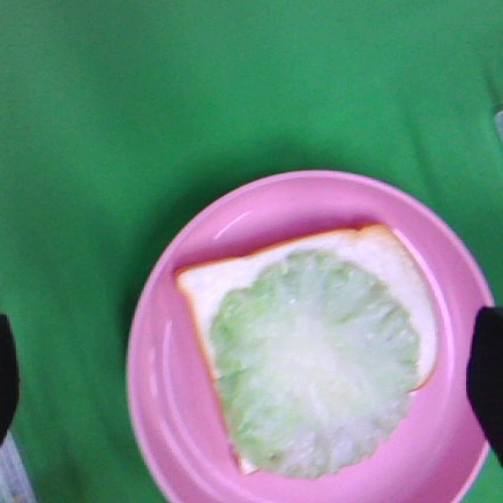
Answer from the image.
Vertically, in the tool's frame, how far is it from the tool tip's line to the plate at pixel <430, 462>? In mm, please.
Down by 183 mm.

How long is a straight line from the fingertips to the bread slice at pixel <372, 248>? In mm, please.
208 mm.

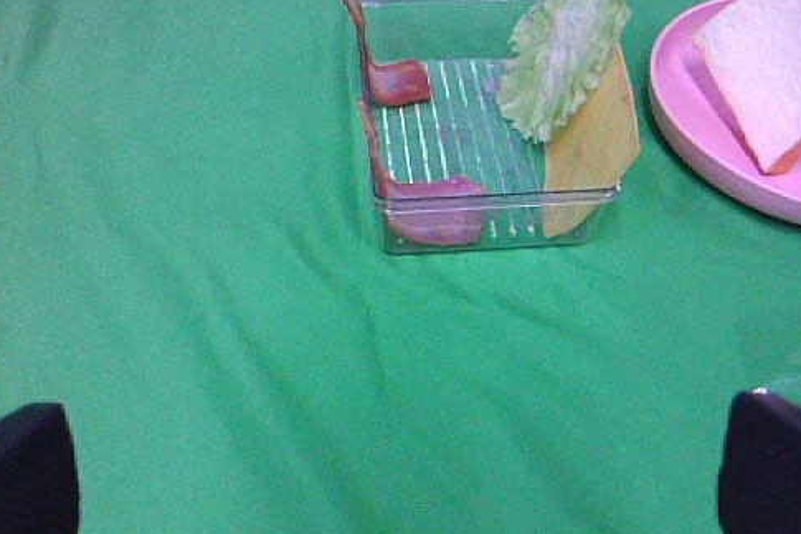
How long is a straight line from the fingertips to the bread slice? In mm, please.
449 mm.

